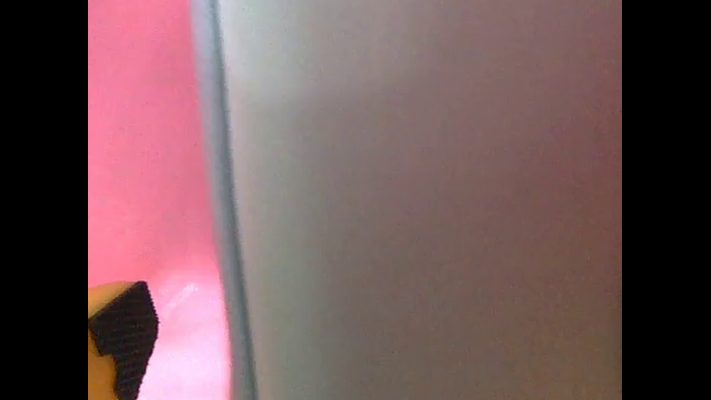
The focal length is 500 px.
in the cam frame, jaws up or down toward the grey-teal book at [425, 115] up
